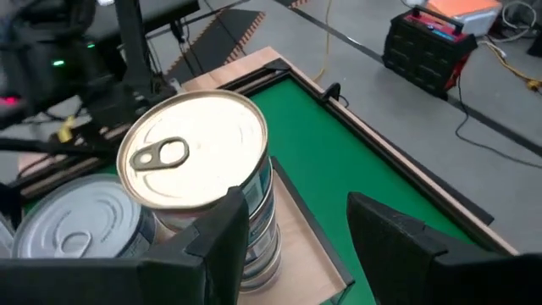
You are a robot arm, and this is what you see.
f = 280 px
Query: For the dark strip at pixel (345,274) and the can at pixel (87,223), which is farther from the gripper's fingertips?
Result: The dark strip.
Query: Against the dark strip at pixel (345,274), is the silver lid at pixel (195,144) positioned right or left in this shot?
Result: Left.
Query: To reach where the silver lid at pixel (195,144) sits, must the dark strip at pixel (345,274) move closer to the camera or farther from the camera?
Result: Closer.
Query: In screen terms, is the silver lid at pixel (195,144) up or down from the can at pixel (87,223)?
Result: Up.
